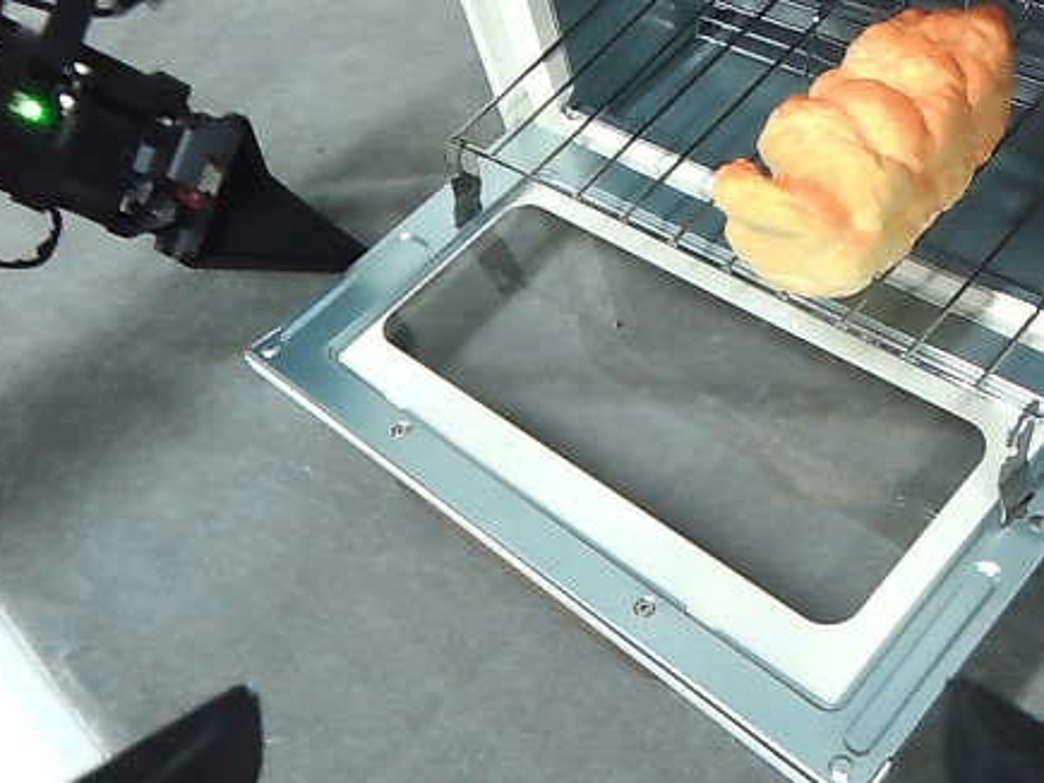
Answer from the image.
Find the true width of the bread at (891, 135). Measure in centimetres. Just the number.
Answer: 5.7
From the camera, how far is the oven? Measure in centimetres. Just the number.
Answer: 40.1
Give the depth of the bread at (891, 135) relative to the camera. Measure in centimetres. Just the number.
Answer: 32.5
